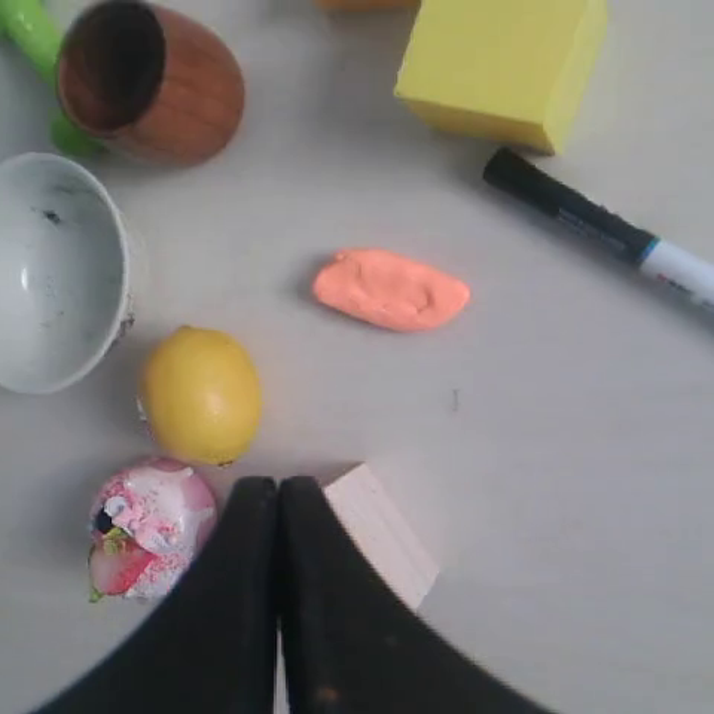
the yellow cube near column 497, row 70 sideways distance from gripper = Right by 9 centimeters
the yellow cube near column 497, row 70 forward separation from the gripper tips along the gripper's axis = 19 centimeters
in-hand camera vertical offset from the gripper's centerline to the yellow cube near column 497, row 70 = Up by 7 centimeters
